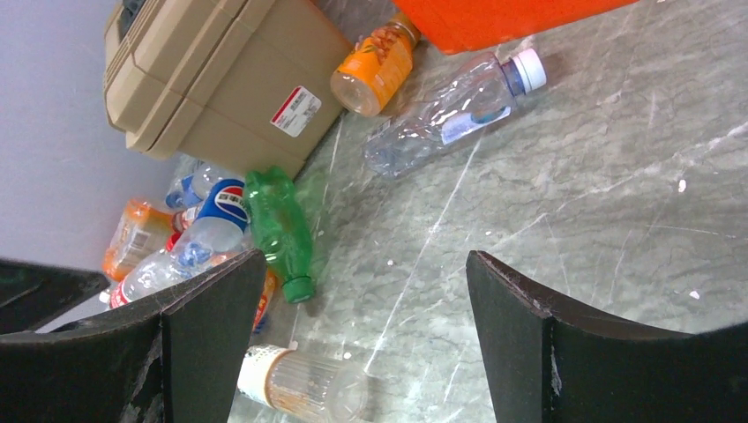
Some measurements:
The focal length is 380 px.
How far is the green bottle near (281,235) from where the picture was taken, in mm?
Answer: 402 mm
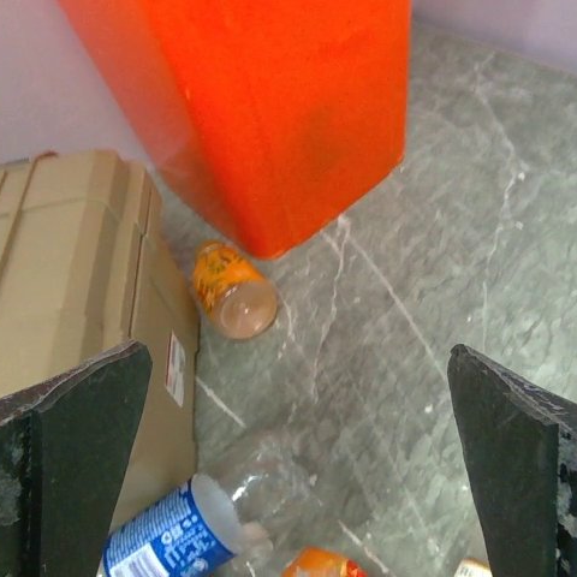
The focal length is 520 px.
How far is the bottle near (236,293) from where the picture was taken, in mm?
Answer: 456 mm
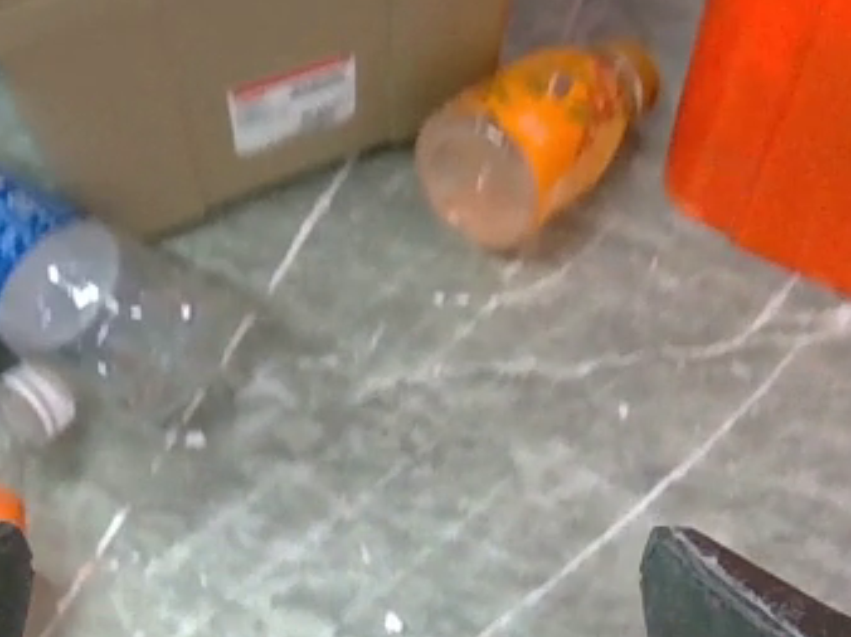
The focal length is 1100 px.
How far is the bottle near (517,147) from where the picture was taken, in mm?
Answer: 426 mm
